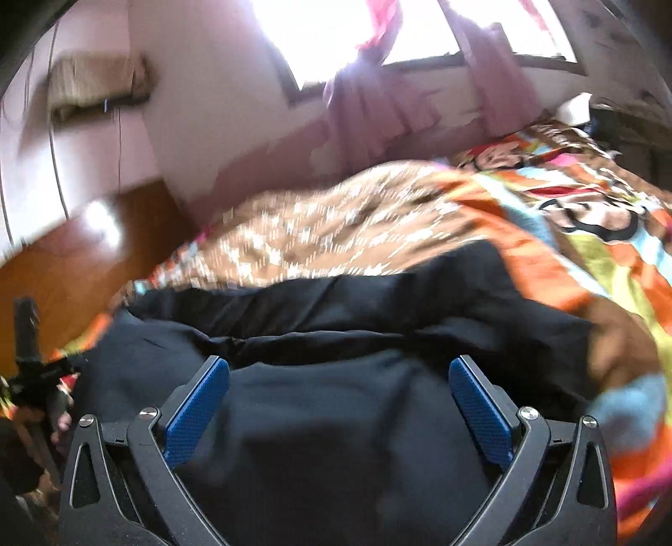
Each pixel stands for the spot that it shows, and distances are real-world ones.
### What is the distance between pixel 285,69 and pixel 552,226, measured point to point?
The distance is about 1286 mm.

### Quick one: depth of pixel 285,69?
About 910 mm.

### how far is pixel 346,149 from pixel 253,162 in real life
approx 495 mm

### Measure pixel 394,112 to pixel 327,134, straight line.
~328 mm

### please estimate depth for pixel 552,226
Estimated at 238 mm.

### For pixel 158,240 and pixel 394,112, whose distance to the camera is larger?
Pixel 158,240, by depth.

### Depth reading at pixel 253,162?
It's roughly 1180 mm from the lens.

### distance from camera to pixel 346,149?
Depth: 1025 mm.

